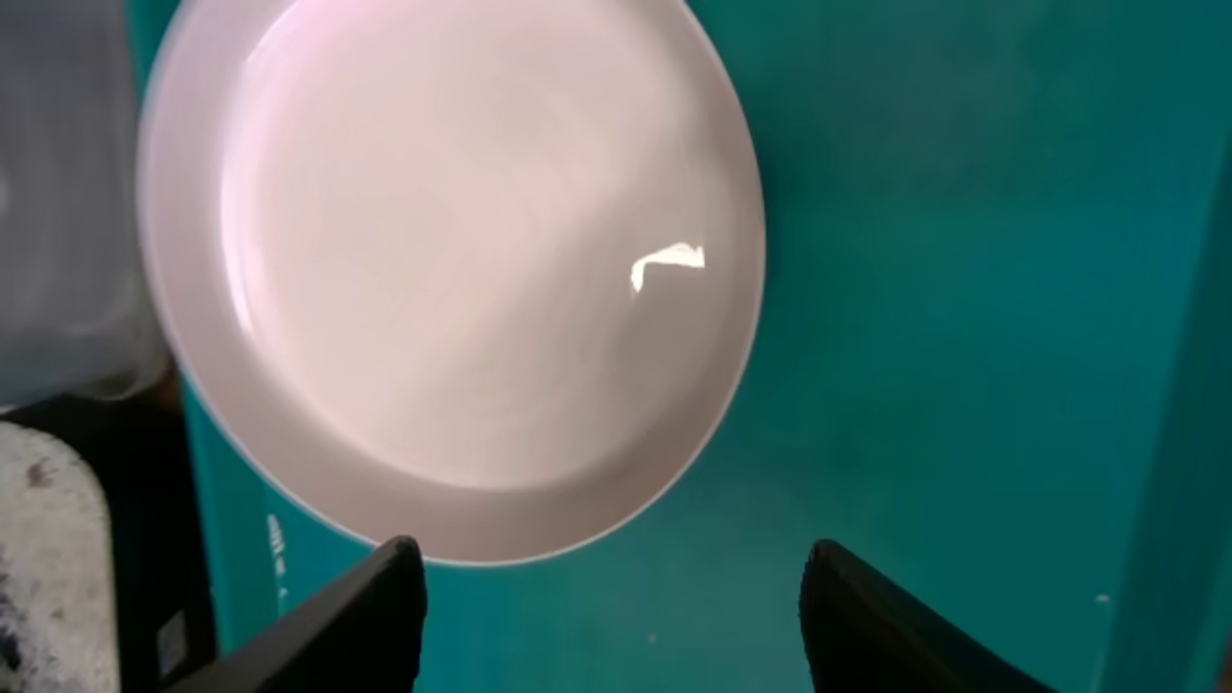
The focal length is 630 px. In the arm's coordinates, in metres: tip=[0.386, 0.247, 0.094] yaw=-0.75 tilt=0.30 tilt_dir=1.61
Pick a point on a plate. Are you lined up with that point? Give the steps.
Plate: at (451, 189)
Going straight down, the gripper lands at: (672, 417)
Error right in the image ≈ -0.067 m
Error up in the image ≈ 0.058 m
Image right, in the arm's axes = (cos(yaw), sin(yaw)) = (cos(-0.75), sin(-0.75)) = (0.732, -0.682)
Image up, in the arm's axes = (-sin(yaw), cos(yaw)) = (0.682, 0.732)
Move = error right × image right + error up × image up = -0.067 × (0.732, -0.682) + 0.058 × (0.682, 0.732) = (-0.009, 0.088) m
New position = tip + move = (0.386, 0.247) + (-0.009, 0.088) = (0.377, 0.335) m
Length of the move = √((-0.009)² + 0.088²) = 0.088 m
Lined up (within 0.02 m)? 0.088 ≥ 0.02, so no
